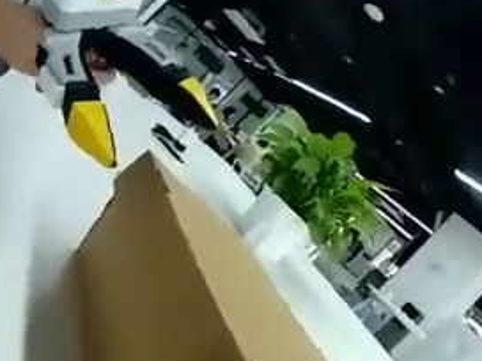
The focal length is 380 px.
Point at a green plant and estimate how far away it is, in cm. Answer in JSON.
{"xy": [310, 172], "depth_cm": 78.5}
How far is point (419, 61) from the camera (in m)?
3.269
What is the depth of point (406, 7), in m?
2.747
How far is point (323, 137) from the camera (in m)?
0.835
